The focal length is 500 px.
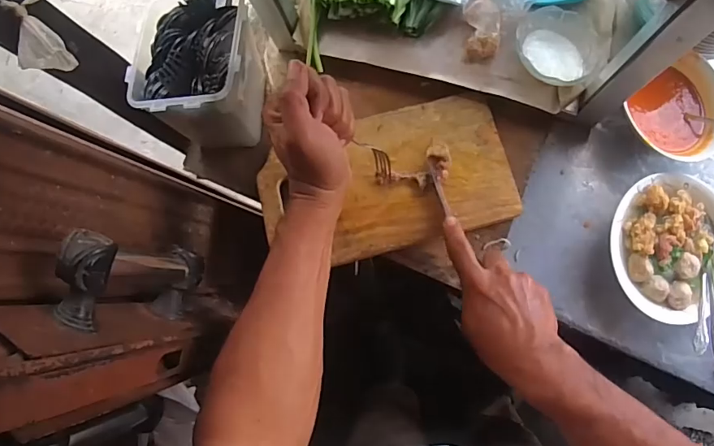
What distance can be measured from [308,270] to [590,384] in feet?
0.825

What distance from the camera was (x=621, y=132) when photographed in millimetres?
553

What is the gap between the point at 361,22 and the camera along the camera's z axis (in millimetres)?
555

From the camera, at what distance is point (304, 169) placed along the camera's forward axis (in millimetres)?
389

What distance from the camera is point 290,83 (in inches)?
14.73

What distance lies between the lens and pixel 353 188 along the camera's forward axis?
54.9 cm

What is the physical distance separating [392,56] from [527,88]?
160mm

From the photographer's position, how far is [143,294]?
1.342 feet

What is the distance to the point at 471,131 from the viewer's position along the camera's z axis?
21.57 inches

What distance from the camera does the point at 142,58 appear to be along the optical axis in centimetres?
42.9

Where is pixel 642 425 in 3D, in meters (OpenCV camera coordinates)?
(0.227, 0.161, 0.329)

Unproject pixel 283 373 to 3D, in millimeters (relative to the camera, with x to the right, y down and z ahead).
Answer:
(-58, 115, 371)

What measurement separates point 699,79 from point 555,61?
0.628ft

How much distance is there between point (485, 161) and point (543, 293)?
17.1 centimetres

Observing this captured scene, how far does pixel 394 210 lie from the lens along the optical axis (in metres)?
0.544

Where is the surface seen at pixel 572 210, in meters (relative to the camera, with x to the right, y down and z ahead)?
(0.249, -0.017, 0.544)
